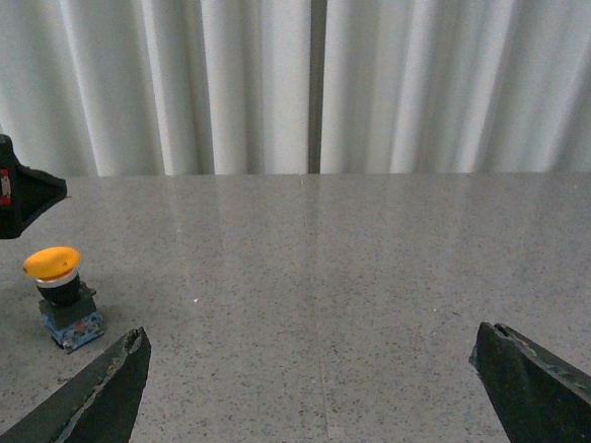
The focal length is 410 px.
| the yellow button lateral side | Left. |
| the yellow button distance along gripper axis | 6.6 in. |
